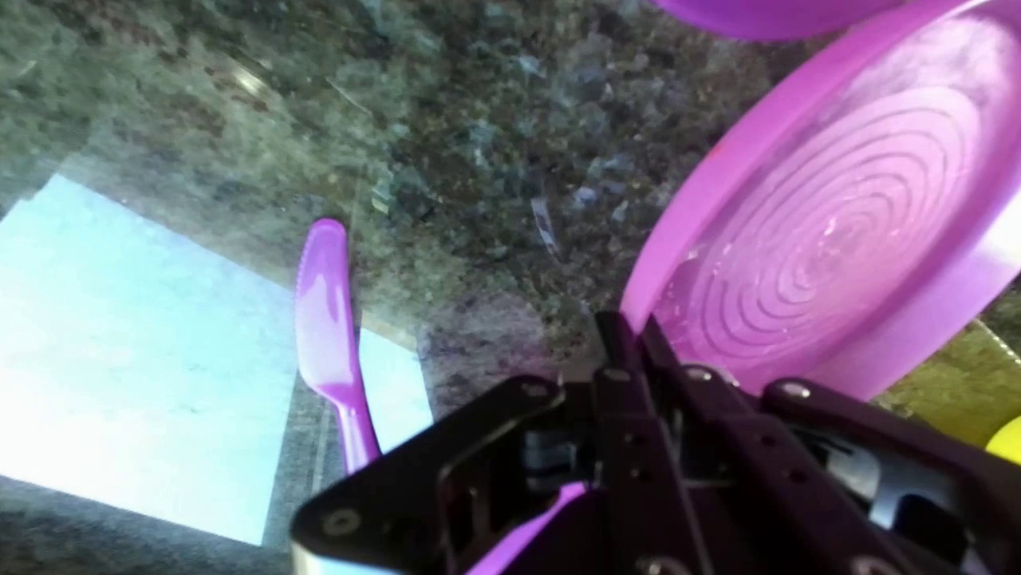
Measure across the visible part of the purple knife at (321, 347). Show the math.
Actual size ~ 2.3 cm
Endpoints: (298, 351), (357, 342)
Size in pixels = sqrt((357 - 298)**2 + (351 - 342)**2) = 60 px
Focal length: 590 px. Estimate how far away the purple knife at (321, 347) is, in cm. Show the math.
Distance from the camera = focal length * actual size / size in pixels = 590 * 2.3 / 60 = 22.6 cm
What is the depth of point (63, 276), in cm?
19.3
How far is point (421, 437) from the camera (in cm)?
10.5
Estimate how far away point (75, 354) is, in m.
0.210
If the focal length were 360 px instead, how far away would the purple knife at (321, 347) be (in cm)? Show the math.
Distance from the camera = focal length * actual size / size in pixels = 360 * 2.3 / 60 = 13.8 cm
